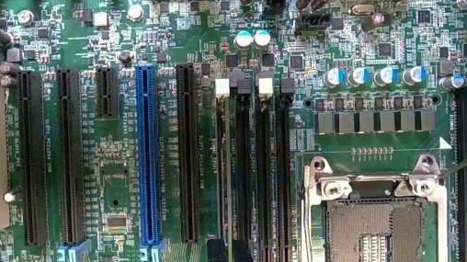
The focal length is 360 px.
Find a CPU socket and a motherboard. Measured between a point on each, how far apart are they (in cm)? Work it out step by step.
CPU socket: pixel (375, 236), depth ≈ 18.7 cm
Motherboard: pixel (119, 191), depth ≈ 19.2 cm
Gap in the image plane ≈ 13.6 cm
Depth gap = 19.2 − 18.7 = 0.5 cm
Distance = √(gap in the image plane² + depth gap²) = √(13.6² + 0.5²) = 13.6 cm
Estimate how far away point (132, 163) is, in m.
0.192
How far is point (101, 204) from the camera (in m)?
0.192
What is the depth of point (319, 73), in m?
0.188
